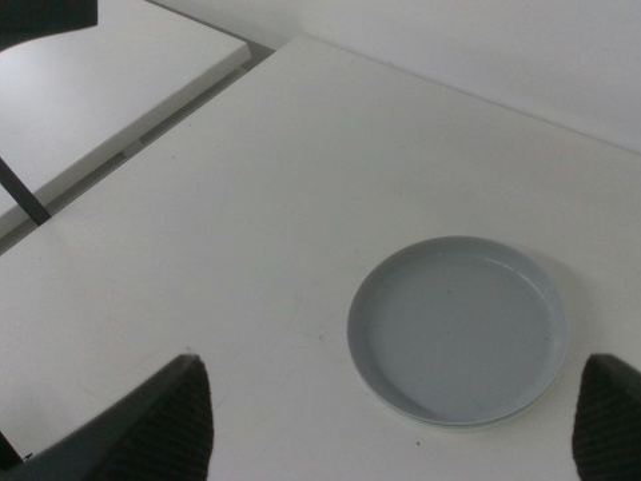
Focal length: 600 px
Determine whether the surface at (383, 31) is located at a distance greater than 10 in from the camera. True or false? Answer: True.
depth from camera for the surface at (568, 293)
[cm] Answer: 52 cm.
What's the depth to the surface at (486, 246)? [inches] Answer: 22 in.
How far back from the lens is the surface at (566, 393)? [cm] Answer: 47 cm.
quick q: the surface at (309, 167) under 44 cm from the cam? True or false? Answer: False.
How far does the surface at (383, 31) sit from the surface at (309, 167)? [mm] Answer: 212 mm.
